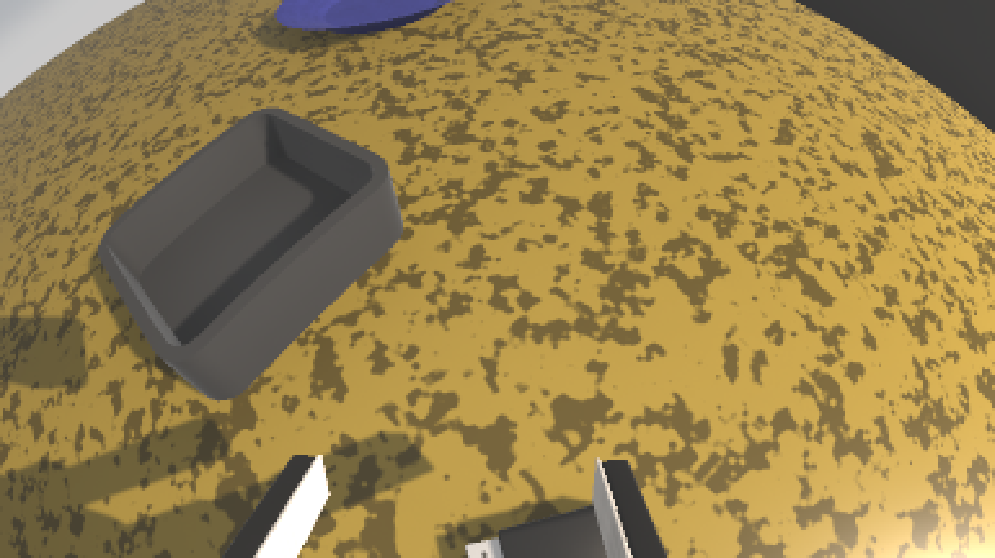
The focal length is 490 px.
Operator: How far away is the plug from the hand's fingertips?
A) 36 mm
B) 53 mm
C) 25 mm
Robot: A) 36 mm
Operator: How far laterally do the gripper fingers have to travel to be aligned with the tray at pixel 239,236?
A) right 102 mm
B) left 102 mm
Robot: B) left 102 mm
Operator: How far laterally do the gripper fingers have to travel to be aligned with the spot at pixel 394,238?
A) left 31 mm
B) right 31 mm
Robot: A) left 31 mm
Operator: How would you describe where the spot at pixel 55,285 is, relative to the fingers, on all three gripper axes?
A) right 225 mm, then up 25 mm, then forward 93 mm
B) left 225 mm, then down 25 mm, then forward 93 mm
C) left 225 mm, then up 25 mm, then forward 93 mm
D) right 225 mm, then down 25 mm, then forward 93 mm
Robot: C) left 225 mm, then up 25 mm, then forward 93 mm
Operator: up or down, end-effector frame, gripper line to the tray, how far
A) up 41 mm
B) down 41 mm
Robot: A) up 41 mm
